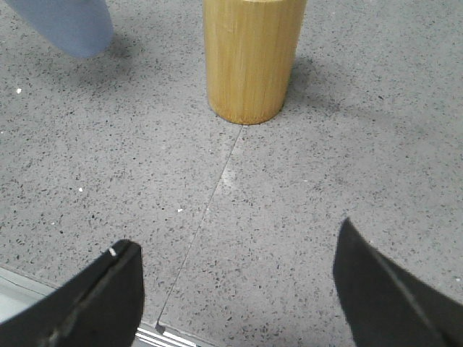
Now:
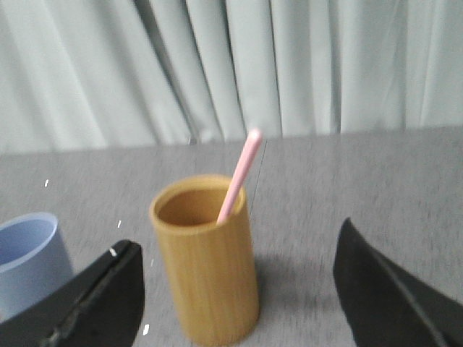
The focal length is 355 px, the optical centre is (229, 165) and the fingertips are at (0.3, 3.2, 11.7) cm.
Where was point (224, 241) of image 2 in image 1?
[279, 19]
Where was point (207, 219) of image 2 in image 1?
out of view
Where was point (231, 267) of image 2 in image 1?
[275, 51]
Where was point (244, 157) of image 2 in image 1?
out of view
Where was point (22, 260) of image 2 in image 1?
out of view
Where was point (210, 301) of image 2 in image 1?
[245, 80]
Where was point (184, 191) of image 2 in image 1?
out of view
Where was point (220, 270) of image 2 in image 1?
[266, 49]
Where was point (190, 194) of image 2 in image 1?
out of view
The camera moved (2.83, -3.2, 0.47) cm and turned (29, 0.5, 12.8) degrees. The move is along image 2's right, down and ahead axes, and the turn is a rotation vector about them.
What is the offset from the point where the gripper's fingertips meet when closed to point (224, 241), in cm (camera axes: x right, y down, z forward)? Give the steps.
Match in image 1: (279, 19)
Lens distortion: small
With the camera's turn undone = (279, 19) rotated by (-29, -0.5, -12.8) degrees = (261, 199)
Disparity in y = 199 - 241 = -42 px
Pixels from centre = 199 - 165 = 34 px
Depth = (focal length · move down - pixels from centre · move ahead) / disparity = (355 · (-3.2) - 34 · 0.47) / (-42) = (-1136 - 15.98) / (-42) = -1151.98 / (-42) = 27.4 cm
Right of the camera = (x - centre x) · depth / focal length = (224 - 229) · 27.4 / 355 = -0.4 cm
Down from the camera = (y - centre y) · depth / focal length = (241 - 165) · 27.4 / 355 = 5.9 cm
From the fingertips = (right, down, depth) - fingertips = (-0.4, 5.9, 27.4) - (0.3, 3.2, 11.7) = (-0.7, 2.7, 15.7) cm
Between the fingers? no
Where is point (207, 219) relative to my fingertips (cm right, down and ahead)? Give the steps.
Match in image 1: out of view, so can't triangulate
Depth by eye ≈ 34.7 cm
Right of the camera = (x - centre x) · depth / focal length = (207 - 229) · 34.7 / 355 = -2.2 cm
Down from the camera = (y - centre y) · depth / focal length = (219 - 165) · 34.7 / 355 = 5.3 cm
From the fingertips = (right, down, depth) - fingertips = (-2.2, 5.3, 34.7) - (0.3, 3.2, 11.7) = (-2.5, 2.1, 23.0) cm
Between the fingers? no
